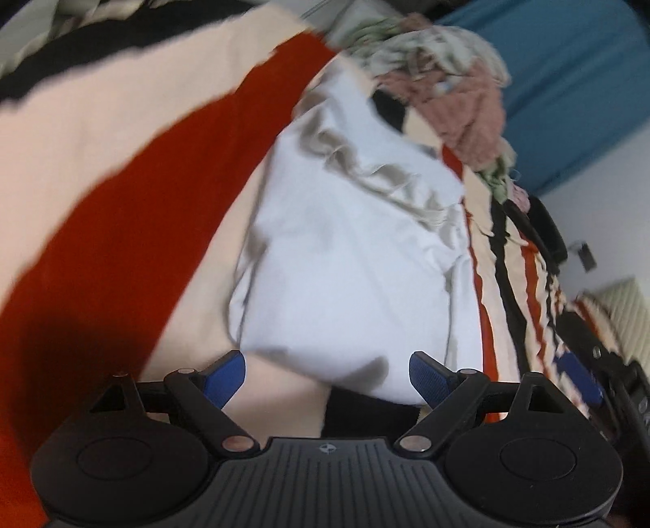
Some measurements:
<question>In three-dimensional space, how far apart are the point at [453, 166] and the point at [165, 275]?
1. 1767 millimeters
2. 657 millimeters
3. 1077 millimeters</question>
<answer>2</answer>
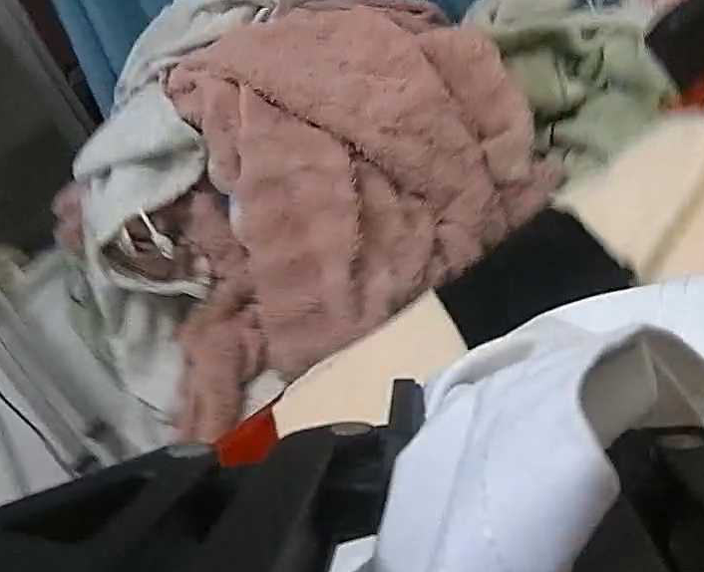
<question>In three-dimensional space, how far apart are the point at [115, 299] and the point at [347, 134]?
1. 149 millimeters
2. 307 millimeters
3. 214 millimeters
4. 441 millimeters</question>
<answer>4</answer>
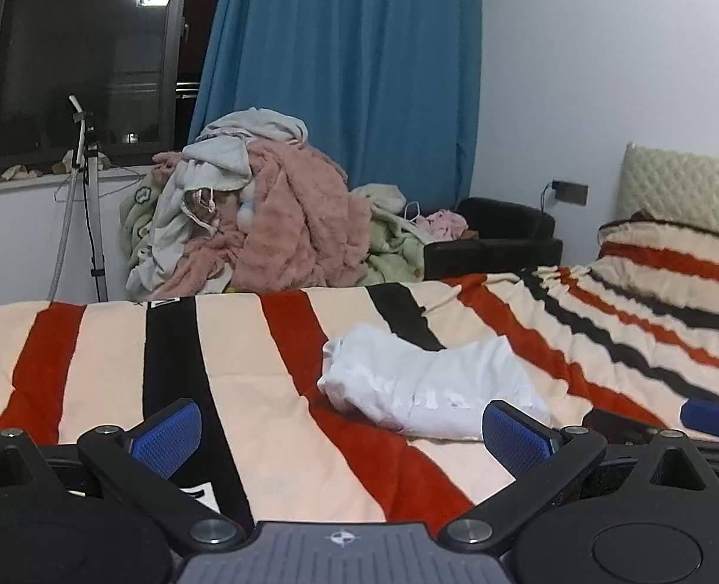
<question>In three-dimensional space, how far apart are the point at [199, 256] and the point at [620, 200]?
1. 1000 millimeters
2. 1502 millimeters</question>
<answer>2</answer>
